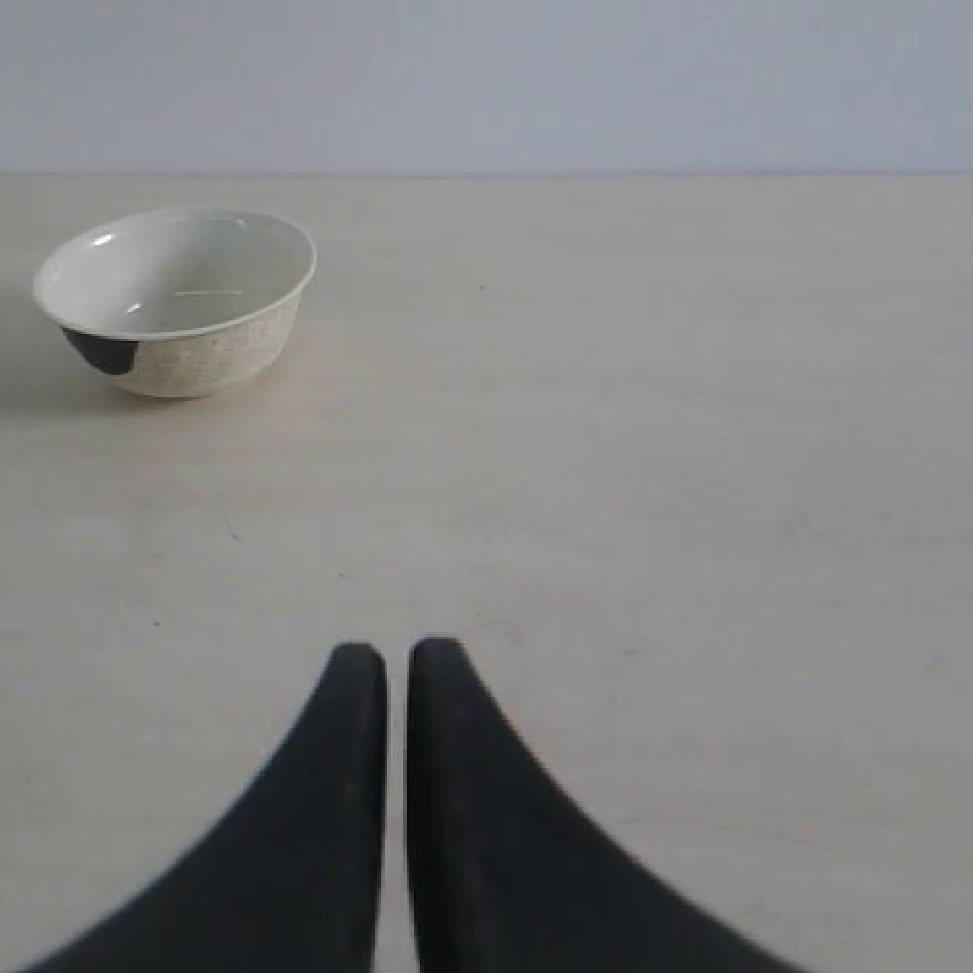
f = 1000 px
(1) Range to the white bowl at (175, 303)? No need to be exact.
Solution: ~20 inches
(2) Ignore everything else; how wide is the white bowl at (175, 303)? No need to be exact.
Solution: ~4 inches
